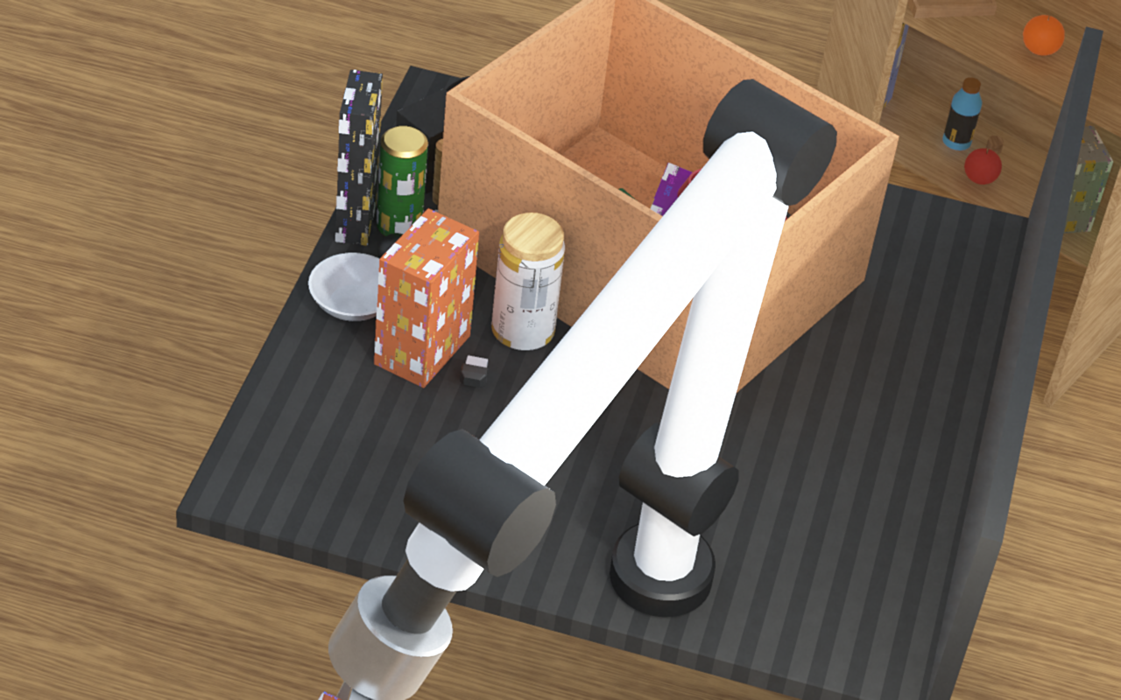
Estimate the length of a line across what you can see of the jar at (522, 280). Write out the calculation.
Real span: about 6.8 cm
Edges: (496, 278), (559, 284)
Span in pixels = sqrt((559 - 496)^2 + (284 - 278)^2) = 63 px
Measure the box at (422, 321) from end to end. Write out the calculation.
Real span: about 19.2 cm
Edges: (417, 384), (432, 210)
Span in pixels = sqrt((432 - 417)^2 + (384 - 210)^2) = 175 px
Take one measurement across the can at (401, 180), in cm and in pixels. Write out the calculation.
Real span: about 5.2 cm
Edges: (378, 180), (425, 182)
Span in pixels = sqrt((425 - 378)^2 + (182 - 180)^2) = 47 px
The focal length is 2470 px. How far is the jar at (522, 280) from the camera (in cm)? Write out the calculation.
Distance = focal length * real span / span in pixels = 2470 * 6.8 / 63 = 266.6 cm
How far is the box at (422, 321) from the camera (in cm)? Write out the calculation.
Distance = focal length * real span / span in pixels = 2470 * 19.2 / 175 = 271.0 cm
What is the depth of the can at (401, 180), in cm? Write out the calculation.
Distance = focal length * real span / span in pixels = 2470 * 5.2 / 47 = 273.3 cm
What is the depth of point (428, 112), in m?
2.886
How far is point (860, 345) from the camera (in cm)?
280.2
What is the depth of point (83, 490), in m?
3.633
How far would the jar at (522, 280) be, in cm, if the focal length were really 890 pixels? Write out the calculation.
Distance = focal length * real span / span in pixels = 890 * 6.8 / 63 = 96.1 cm
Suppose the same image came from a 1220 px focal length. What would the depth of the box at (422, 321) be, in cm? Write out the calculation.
Distance = focal length * real span / span in pixels = 1220 * 19.2 / 175 = 133.9 cm
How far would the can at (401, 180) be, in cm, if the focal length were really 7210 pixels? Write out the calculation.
Distance = focal length * real span / span in pixels = 7210 * 5.2 / 47 = 797.7 cm
